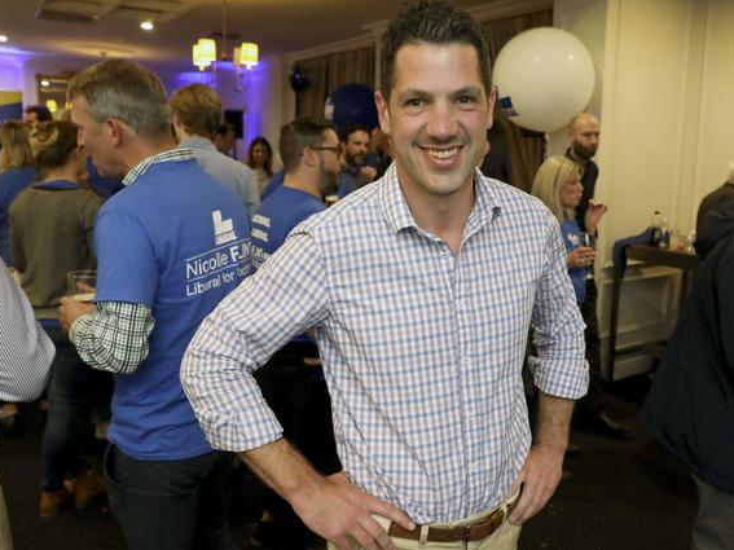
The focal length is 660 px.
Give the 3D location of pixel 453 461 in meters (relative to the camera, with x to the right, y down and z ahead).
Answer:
(0.14, 0.30, 1.06)

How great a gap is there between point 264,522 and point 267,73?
8299 mm

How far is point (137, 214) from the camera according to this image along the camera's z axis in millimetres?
1415

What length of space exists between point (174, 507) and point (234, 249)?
0.62 metres

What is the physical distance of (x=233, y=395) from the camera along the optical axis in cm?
100

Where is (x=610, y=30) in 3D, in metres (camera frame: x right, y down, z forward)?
(1.43, -1.43, 3.84)

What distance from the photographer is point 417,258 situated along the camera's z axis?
1.05 metres

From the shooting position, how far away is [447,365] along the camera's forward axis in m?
1.05

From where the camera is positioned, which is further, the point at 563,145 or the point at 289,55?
the point at 289,55

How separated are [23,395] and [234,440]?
24.8 inches

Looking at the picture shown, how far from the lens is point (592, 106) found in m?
3.96

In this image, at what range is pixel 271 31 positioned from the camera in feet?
24.9

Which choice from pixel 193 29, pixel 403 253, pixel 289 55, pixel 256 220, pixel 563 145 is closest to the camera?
pixel 403 253

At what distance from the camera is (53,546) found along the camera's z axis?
98.2 inches

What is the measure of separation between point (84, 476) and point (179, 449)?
1.54 meters

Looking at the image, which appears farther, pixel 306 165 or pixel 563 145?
pixel 563 145

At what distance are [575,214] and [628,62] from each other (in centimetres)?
123

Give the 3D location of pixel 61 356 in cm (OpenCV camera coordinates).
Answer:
(-115, 31, 250)

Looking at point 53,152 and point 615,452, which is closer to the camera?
point 53,152

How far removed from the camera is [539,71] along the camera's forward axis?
3488 millimetres

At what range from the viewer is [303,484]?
101cm

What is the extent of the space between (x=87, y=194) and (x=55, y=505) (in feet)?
4.12

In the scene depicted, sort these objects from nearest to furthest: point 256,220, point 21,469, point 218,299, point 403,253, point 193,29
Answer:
1. point 403,253
2. point 218,299
3. point 256,220
4. point 21,469
5. point 193,29
